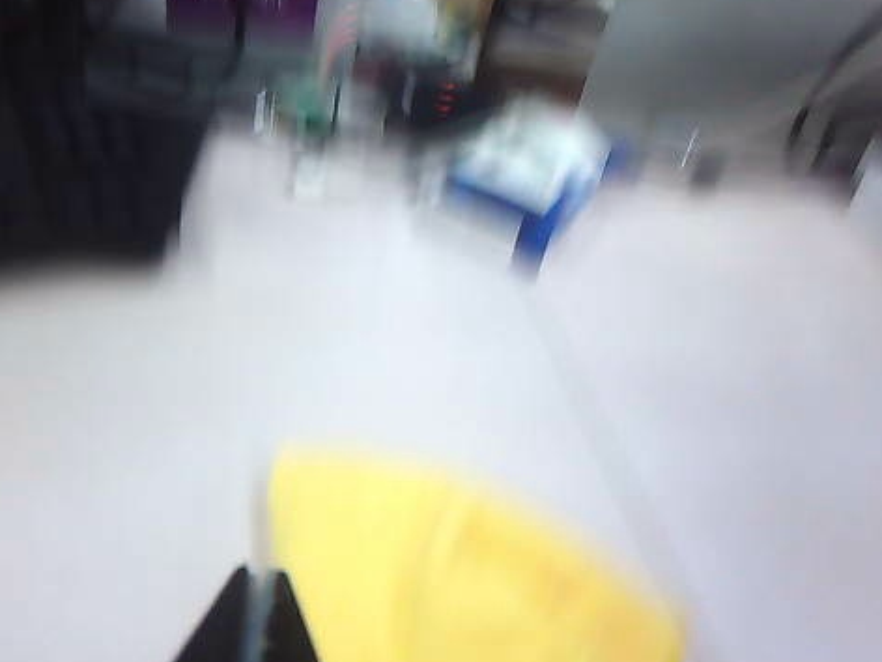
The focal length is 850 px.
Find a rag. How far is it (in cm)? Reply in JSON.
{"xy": [458, 588], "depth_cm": 29.7}
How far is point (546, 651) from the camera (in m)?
0.283
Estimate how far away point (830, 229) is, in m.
0.673
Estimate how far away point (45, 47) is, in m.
0.555
